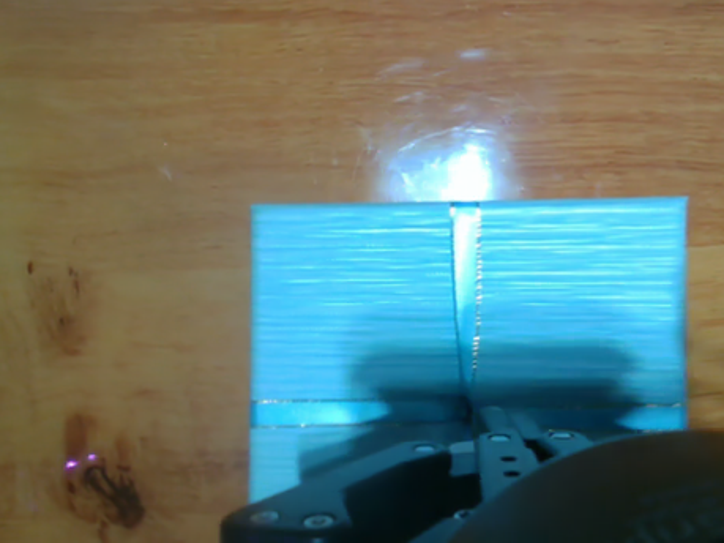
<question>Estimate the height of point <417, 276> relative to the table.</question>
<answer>about 0.08 metres</answer>
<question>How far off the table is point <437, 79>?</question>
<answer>about 0.00 metres</answer>
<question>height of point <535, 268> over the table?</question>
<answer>about 0.08 metres</answer>
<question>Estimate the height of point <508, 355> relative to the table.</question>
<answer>about 0.08 metres</answer>
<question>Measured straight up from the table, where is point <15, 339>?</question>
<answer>about 0.00 metres</answer>
